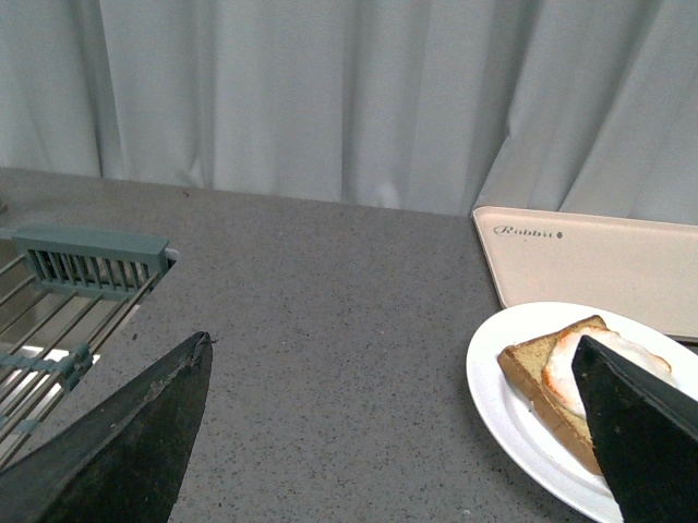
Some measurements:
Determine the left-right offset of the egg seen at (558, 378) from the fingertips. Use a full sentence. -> In the left-right direction, the egg seen at (558, 378) is displaced from the claw by 16.2 cm right.
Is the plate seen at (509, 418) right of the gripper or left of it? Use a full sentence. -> To center on the plate seen at (509, 418), the arm must translate right.
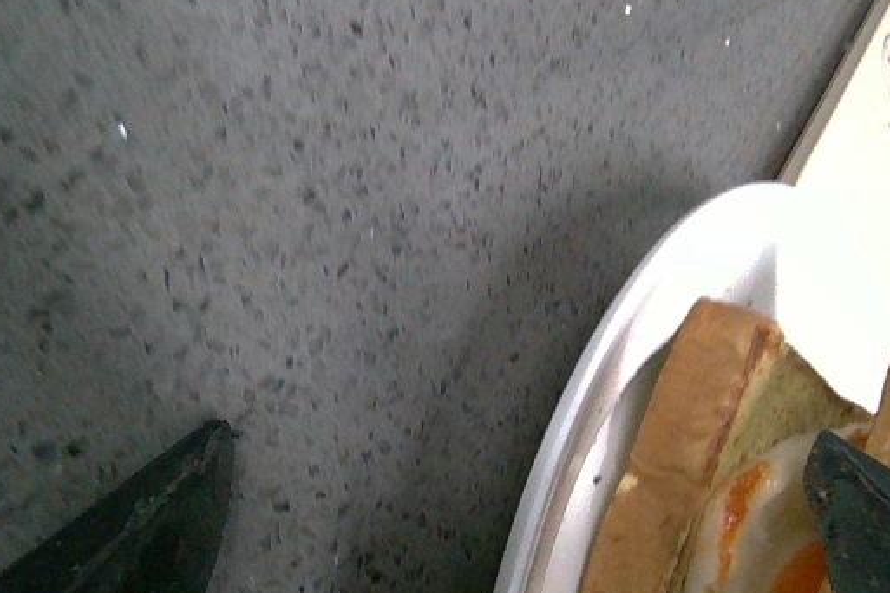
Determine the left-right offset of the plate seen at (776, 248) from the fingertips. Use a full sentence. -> In the left-right direction, the plate seen at (776, 248) is displaced from the claw by 7.3 cm right.
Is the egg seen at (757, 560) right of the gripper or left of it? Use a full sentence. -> To center on the egg seen at (757, 560), the arm must translate right.
